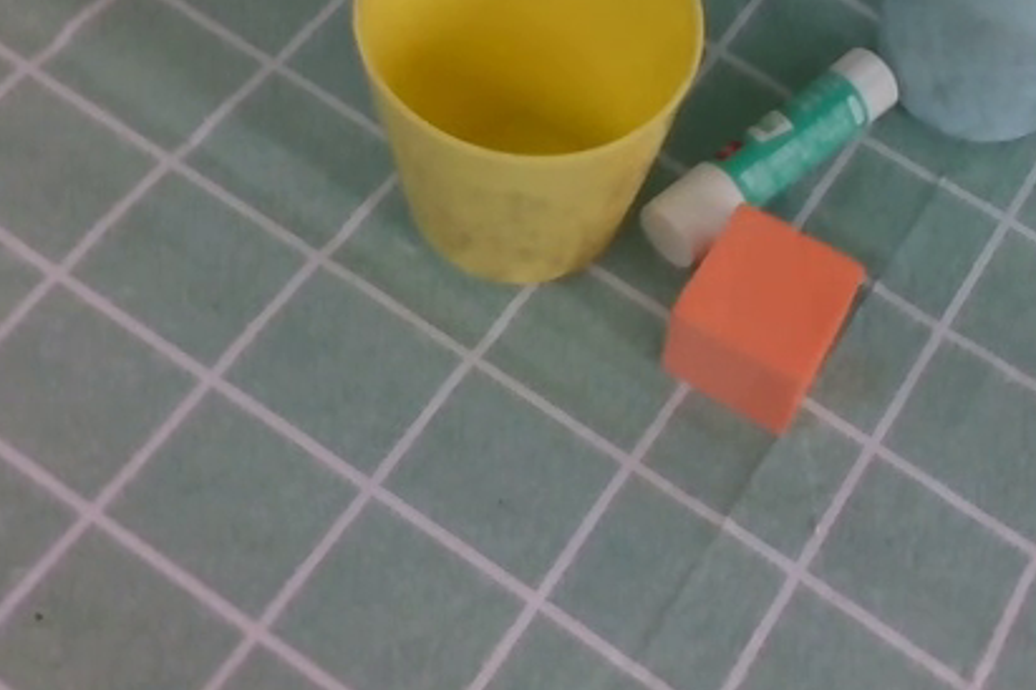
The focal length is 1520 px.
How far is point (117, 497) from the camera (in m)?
0.363
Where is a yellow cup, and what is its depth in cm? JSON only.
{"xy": [528, 21], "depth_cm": 39.7}
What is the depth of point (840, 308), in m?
0.372
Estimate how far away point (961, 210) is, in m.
0.437
